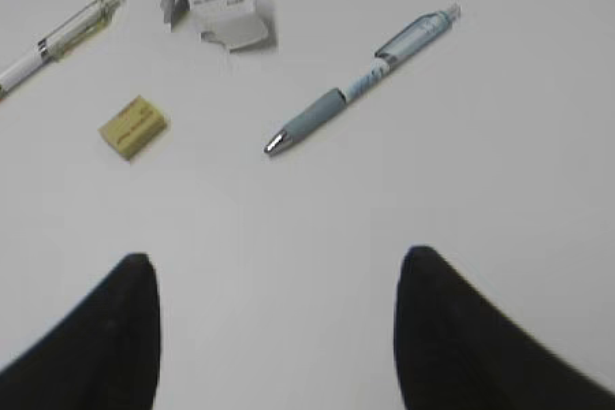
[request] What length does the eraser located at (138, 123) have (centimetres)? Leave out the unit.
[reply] 3.2
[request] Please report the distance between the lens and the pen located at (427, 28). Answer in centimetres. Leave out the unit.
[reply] 38.9
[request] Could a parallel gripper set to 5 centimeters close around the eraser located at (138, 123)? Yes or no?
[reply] Yes
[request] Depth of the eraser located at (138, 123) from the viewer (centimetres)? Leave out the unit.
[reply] 37.4
